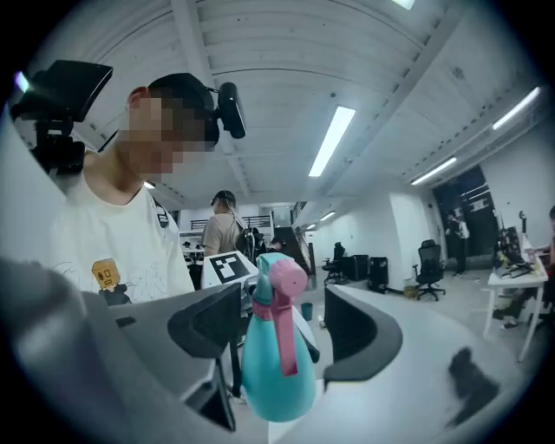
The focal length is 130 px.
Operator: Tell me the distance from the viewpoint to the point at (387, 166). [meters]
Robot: 2.470
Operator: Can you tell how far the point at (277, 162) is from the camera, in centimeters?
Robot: 257.8
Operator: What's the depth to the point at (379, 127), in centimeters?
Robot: 141.2
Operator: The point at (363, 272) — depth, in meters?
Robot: 3.420
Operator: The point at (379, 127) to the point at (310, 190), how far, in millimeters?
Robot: 2492
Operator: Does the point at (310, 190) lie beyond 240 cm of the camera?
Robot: Yes.
